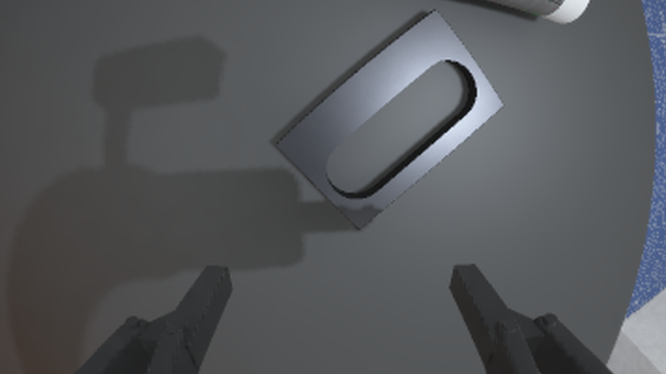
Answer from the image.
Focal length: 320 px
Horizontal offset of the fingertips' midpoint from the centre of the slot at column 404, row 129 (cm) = 6
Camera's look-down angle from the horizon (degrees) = 72
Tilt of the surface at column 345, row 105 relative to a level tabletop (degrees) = 0
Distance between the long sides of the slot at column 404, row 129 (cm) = 3
